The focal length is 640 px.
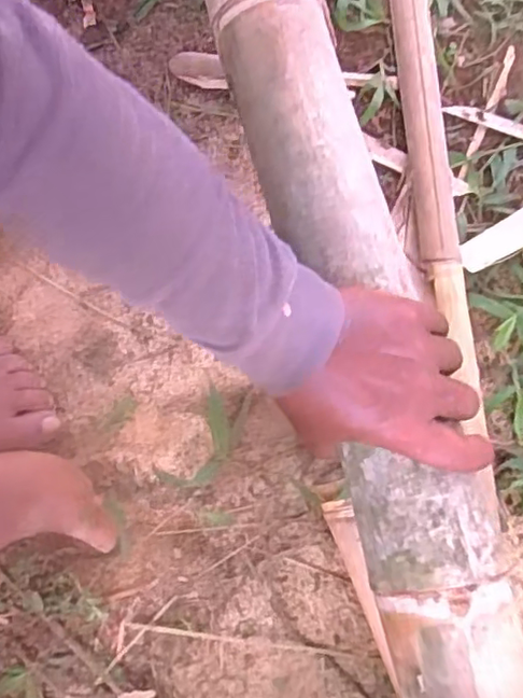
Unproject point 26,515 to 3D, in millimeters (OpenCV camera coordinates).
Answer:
(-182, 126, 495)

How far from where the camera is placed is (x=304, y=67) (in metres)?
0.43

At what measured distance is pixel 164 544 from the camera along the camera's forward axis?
0.59m

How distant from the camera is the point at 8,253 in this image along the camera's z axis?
0.59 m

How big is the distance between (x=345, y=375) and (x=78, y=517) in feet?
0.81

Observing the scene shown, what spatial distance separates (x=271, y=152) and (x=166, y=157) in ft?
0.58

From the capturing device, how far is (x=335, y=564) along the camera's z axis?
61.3cm

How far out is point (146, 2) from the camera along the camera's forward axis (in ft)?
2.05

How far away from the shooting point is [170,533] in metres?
0.59

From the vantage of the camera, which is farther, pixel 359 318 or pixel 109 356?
pixel 109 356

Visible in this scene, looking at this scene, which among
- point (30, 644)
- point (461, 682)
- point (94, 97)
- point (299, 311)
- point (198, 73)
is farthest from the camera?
point (198, 73)

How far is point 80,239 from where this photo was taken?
28.0 centimetres

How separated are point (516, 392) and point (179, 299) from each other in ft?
1.36

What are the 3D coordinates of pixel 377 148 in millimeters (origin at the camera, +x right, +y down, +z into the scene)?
(116, -206, 654)

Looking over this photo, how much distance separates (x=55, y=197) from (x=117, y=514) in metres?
0.39

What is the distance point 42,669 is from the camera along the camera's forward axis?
0.56 metres

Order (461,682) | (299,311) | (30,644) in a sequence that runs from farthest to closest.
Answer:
(30,644) → (461,682) → (299,311)

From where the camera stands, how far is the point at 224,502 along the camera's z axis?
0.60 meters

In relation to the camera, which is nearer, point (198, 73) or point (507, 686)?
point (507, 686)

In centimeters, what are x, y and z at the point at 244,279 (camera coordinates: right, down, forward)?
(-0.9, -3.6, 32.3)

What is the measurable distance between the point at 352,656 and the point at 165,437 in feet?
0.81

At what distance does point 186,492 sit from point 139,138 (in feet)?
1.30

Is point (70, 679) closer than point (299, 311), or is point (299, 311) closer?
point (299, 311)
